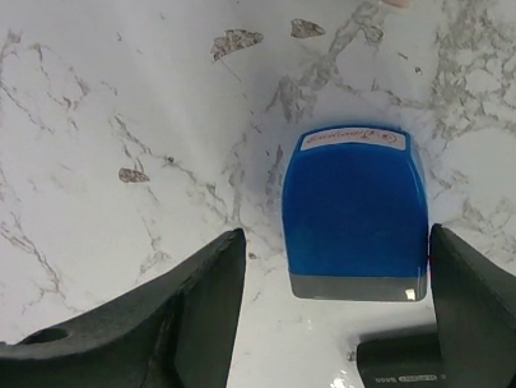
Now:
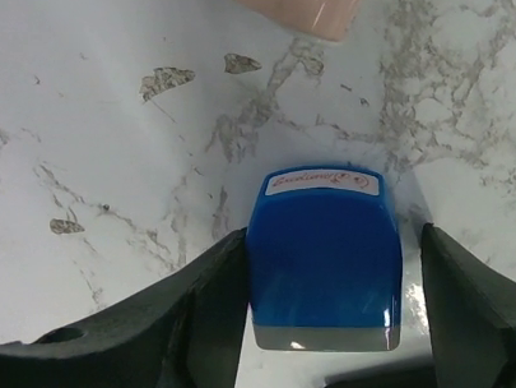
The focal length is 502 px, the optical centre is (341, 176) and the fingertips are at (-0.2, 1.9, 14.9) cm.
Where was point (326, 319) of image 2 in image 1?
[355, 269]
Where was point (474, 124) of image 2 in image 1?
out of view
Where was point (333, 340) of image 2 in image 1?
[362, 289]
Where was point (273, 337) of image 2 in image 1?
[307, 286]
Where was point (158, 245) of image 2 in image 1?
[215, 198]
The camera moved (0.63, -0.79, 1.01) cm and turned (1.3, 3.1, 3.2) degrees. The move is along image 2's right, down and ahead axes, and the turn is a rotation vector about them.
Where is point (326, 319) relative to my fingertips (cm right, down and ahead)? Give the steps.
Same point in image 1: (355, 269)
Lens distortion: small
Corrected for the turn = (355, 269) rotated by (-1.3, -3.1, -3.2) degrees = (333, 281)
Parallax in y = 281 - 319 = -38 px
Pixels from centre = 281 - 176 = 105 px
Depth = (focal length × move down - pixels from centre × move ahead) / parallax = (502 × (-0.79) - 105 × 1.01) / (-38) = (-396.58 - 106.05) / (-38) = -502.63 / (-38) = 13.2 cm
Right of the camera = (x - centre x) × depth / focal length = (326 - 341) × 13.2 / 502 = -0.4 cm
Down from the camera = (y - centre y) × depth / focal length = (319 - 176) × 13.2 / 502 = 3.8 cm
From the fingertips = (right, down, depth) - fingertips = (-0.4, 3.8, 13.2) - (-0.2, 1.9, 14.9) = (-0.2, 1.9, -1.7) cm
Between the fingers? maybe
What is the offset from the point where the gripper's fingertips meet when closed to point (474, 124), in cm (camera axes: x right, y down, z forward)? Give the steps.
Same point in image 1: out of view, so can't triangulate
Depth by eye ≈ 13.3 cm
Right of the camera = (x - centre x) × depth / focal length = (474 - 341) × 13.3 / 502 = 3.5 cm
Down from the camera = (y - centre y) × depth / focal length = (124 - 176) × 13.3 / 502 = -1.4 cm
From the fingertips = (right, down, depth) - fingertips = (3.5, -1.4, 13.3) - (-0.2, 1.9, 14.9) = (3.7, -3.3, -1.6) cm
Between the fingers? no
